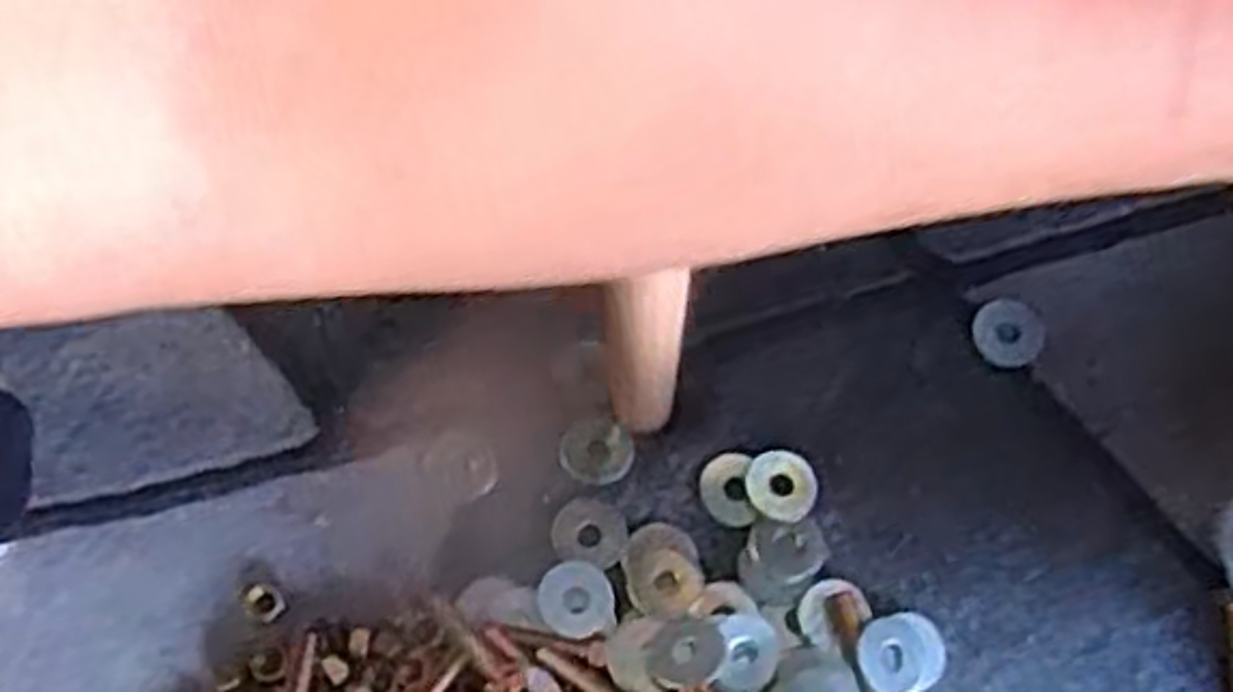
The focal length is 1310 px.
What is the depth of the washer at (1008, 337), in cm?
45.9
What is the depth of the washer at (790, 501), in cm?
43.8
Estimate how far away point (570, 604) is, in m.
0.419
